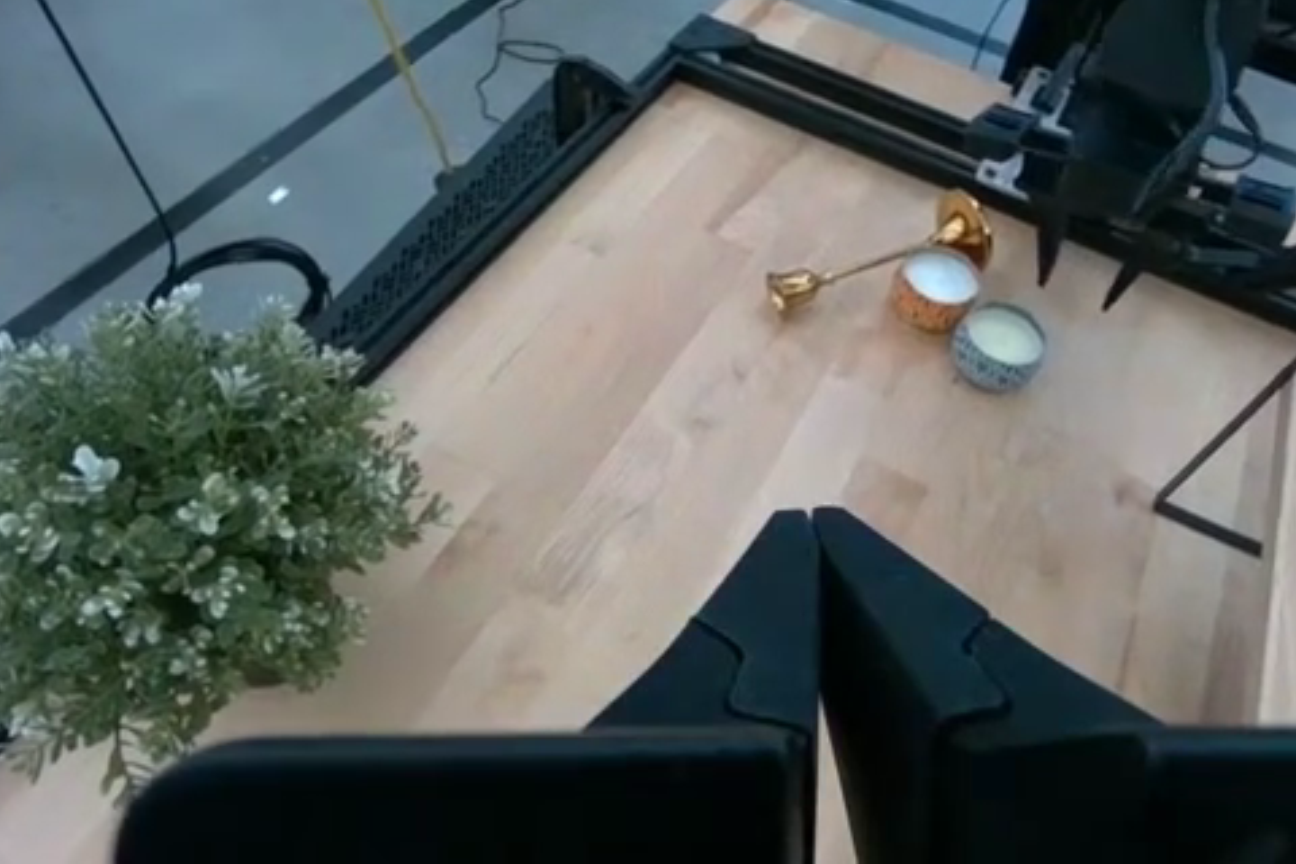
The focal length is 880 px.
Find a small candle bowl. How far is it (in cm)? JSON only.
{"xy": [997, 338], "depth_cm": 60.9}
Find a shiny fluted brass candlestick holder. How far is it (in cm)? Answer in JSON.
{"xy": [962, 233], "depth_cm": 64.8}
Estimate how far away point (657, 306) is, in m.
0.63
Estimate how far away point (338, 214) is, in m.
1.81
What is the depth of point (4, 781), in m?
0.41
